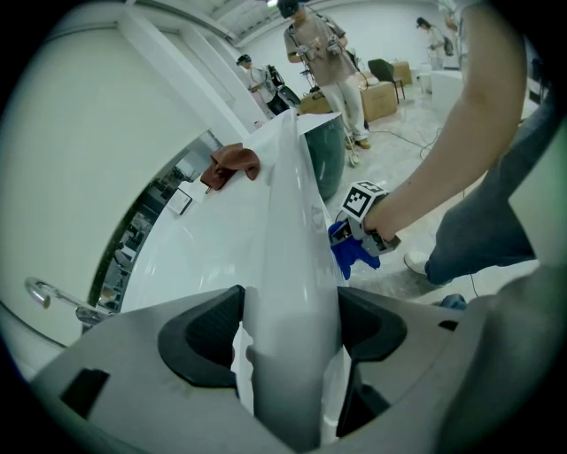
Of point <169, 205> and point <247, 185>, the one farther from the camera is point <169, 205>.
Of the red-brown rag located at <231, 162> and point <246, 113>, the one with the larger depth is point <246, 113>.
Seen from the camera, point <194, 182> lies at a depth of 0.462 meters.
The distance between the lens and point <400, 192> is 0.180 meters.
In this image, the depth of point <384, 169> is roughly 0.971 meters.
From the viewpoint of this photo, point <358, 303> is 0.057 meters away.
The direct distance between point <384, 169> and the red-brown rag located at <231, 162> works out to 1.274 meters.
